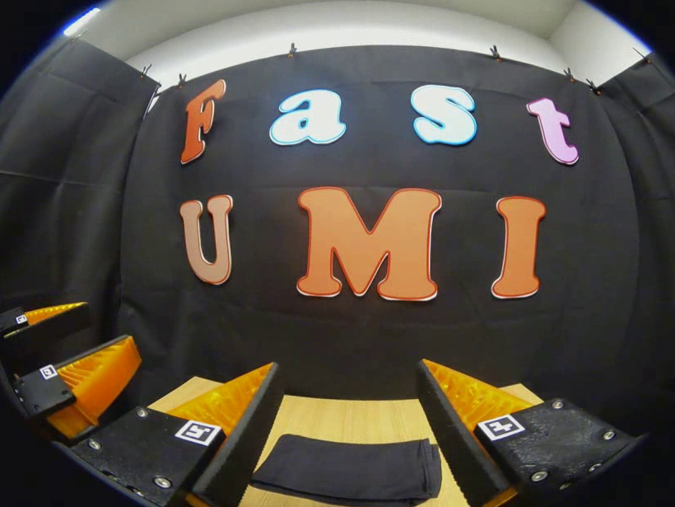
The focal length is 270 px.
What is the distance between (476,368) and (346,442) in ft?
1.339

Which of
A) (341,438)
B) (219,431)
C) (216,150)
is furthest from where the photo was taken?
(216,150)

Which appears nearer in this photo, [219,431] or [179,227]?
[219,431]

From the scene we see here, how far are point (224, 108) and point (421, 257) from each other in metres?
0.759

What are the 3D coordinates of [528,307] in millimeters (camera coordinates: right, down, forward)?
(512, 165, 554)

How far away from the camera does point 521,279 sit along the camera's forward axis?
1.802ft

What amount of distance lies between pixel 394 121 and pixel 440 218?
11.79 inches

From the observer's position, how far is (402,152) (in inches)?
22.49

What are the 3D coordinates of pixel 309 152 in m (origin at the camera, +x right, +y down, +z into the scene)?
(-0.070, -0.283, 0.607)

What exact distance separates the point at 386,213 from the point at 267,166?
13.05 inches

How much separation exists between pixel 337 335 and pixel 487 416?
1.918 ft

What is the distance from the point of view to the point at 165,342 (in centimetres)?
74.5

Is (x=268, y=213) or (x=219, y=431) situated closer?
(x=219, y=431)

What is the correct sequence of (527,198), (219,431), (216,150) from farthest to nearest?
(216,150), (527,198), (219,431)

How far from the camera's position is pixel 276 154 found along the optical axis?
2.044ft

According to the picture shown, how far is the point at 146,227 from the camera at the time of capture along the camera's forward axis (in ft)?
2.327

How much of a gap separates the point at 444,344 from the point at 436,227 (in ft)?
1.096

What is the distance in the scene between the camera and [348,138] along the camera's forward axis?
1.935ft

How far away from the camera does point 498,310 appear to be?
0.566m

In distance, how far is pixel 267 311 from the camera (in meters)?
0.656

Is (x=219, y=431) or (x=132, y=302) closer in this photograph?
(x=219, y=431)

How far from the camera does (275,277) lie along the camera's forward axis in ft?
2.105

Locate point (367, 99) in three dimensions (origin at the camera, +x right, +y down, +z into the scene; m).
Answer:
(0.077, -0.459, 0.576)
